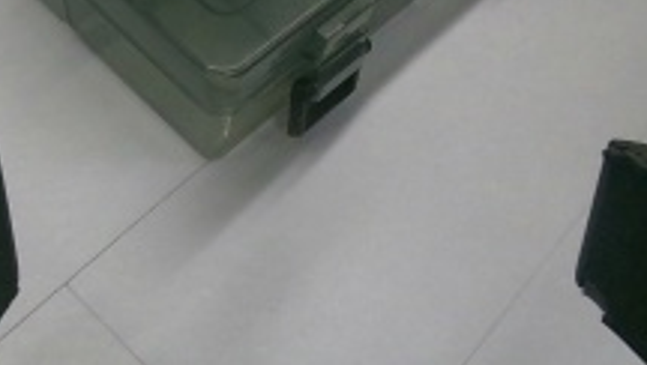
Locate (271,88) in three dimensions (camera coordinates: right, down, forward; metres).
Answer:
(-0.014, -0.024, 0.169)

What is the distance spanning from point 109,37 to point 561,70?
0.15m

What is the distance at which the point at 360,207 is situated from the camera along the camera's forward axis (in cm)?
19.3

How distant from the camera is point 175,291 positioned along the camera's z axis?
6.68 inches

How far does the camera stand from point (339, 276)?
0.18 meters

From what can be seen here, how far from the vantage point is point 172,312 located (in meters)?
0.17

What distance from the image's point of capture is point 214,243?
17.8cm

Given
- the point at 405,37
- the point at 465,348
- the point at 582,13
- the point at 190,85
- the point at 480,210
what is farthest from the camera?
the point at 582,13

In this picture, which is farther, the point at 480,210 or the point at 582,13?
the point at 582,13

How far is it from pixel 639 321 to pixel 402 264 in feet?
0.33

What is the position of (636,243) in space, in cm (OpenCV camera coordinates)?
(4.2, 0.8, 9.1)

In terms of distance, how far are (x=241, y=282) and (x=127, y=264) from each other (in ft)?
0.10

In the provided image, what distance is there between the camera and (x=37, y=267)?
164mm

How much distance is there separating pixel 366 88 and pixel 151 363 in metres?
0.11

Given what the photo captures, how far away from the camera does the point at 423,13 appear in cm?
23.2

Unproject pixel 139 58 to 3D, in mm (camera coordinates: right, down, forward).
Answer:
(-51, -35, 178)

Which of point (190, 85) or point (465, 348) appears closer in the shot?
point (190, 85)

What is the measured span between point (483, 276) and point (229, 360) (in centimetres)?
7.8

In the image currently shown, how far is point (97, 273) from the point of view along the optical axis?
0.17 metres

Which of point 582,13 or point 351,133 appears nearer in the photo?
point 351,133

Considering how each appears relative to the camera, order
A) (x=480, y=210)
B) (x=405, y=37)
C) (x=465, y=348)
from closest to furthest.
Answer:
(x=465, y=348)
(x=480, y=210)
(x=405, y=37)

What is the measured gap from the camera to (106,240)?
0.17 meters
